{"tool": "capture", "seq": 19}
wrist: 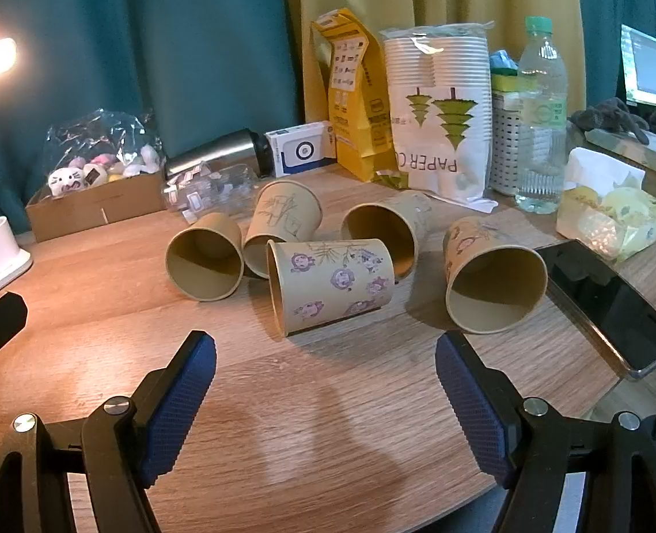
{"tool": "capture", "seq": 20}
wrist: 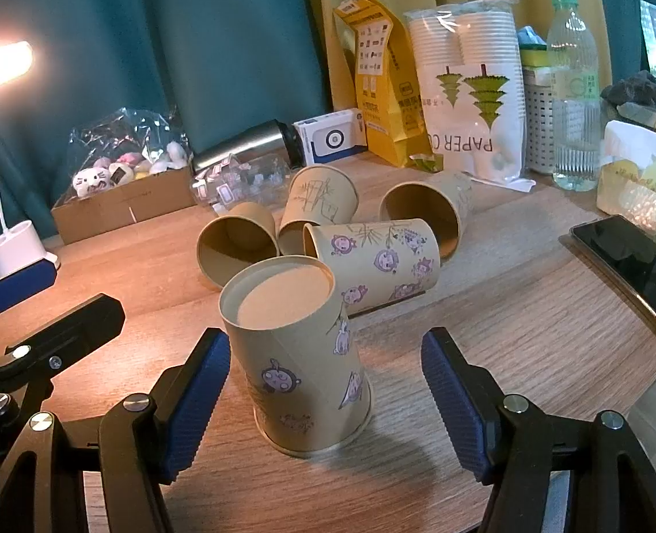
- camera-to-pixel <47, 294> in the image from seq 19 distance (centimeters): 32.4
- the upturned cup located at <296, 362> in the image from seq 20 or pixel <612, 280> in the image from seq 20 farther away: pixel <612, 280> in the image from seq 20
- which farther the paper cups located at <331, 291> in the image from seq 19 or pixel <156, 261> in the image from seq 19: pixel <156, 261> in the image from seq 19
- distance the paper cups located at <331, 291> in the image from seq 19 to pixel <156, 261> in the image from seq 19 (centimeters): 24.4
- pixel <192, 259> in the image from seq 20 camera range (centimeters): 37.0
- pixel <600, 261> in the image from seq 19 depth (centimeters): 26.2
